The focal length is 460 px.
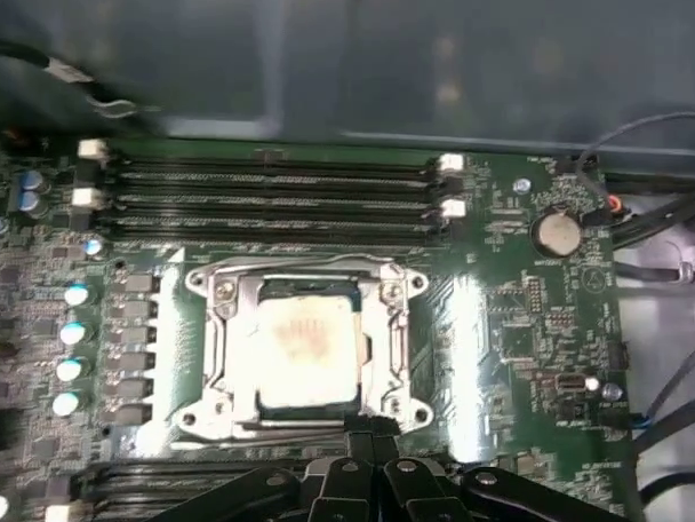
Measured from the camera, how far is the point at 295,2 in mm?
127

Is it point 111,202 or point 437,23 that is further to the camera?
point 111,202

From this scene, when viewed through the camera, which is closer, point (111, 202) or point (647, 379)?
point (111, 202)

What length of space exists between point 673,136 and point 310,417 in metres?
0.21

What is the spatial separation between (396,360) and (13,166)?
0.610 ft

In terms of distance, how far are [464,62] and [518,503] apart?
13.3cm

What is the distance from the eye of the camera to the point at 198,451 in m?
0.18

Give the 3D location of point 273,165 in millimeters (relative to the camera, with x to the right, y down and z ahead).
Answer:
(-33, -43, 204)

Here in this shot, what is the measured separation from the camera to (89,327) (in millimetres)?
183

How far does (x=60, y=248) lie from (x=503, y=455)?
20.9cm

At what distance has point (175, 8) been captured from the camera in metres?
0.13

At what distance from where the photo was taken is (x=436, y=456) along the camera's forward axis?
0.19m

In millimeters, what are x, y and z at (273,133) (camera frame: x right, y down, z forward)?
(-34, -58, 206)

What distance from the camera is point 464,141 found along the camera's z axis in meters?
0.21

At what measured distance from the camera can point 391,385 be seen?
0.19 metres

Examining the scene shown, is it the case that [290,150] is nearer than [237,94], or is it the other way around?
[237,94]

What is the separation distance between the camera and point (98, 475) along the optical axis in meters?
0.17

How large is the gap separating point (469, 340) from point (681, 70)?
0.421ft

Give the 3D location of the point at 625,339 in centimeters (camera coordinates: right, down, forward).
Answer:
(13.9, 3.9, 22.6)

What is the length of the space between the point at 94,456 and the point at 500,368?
0.567 ft

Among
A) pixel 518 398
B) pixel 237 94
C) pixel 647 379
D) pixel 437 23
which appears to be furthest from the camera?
pixel 647 379

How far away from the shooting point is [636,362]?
8.84 inches

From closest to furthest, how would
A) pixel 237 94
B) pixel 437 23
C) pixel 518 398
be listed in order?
pixel 437 23 < pixel 237 94 < pixel 518 398
